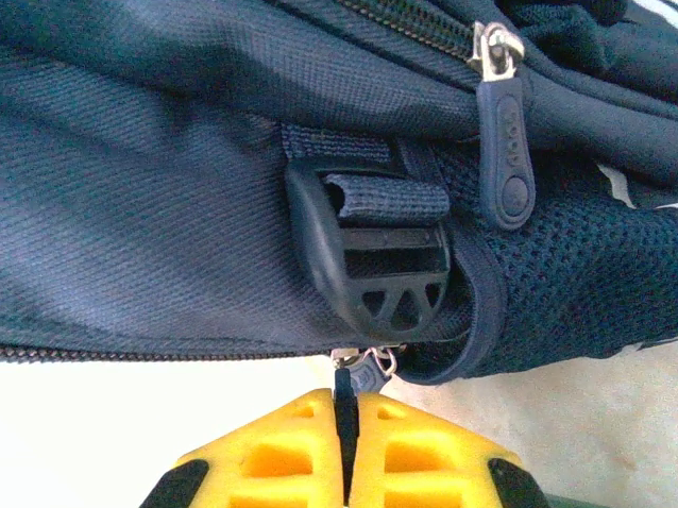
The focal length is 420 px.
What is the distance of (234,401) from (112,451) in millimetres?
62

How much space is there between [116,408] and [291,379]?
8.9 centimetres

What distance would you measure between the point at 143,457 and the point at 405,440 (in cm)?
17.7

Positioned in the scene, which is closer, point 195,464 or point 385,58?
point 195,464

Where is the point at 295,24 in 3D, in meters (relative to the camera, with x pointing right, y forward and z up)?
(-0.008, 0.076, 0.042)

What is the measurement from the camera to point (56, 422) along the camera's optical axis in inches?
8.03

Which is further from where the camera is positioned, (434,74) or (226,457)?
(434,74)

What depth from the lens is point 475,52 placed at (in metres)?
0.086

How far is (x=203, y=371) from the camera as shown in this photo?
213 mm

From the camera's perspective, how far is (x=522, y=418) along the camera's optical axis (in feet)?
0.656

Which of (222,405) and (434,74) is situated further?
(222,405)

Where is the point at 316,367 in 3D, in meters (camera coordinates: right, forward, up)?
(-0.012, 0.212, -0.058)

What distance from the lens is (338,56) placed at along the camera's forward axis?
79mm

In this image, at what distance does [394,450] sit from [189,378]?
0.167 metres

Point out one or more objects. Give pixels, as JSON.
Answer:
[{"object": "black strap buckle", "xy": [371, 265]}]

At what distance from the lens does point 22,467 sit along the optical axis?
197 millimetres

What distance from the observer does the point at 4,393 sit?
210mm

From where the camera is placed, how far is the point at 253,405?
20.6cm
